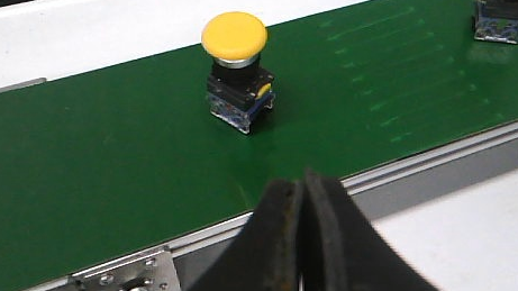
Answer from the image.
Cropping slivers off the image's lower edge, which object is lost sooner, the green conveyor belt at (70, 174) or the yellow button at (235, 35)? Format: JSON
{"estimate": "the green conveyor belt"}

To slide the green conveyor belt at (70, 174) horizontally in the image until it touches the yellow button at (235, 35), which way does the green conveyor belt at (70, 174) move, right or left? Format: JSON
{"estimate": "right"}

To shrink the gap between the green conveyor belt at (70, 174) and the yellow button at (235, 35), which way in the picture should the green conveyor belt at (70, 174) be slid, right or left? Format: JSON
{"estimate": "right"}

